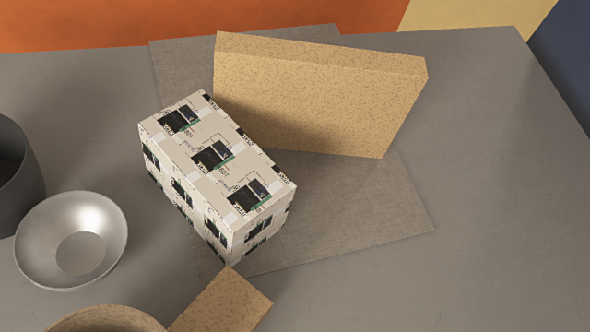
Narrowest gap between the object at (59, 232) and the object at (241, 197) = 55 millimetres
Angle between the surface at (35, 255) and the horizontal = 48 degrees
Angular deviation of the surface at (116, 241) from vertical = 45 degrees
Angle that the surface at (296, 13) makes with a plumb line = 0 degrees
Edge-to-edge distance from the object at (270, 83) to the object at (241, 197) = 7 millimetres
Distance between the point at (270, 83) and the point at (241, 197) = 130 millimetres
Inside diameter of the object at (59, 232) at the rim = 102 millimetres
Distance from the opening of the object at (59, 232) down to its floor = 41 millimetres
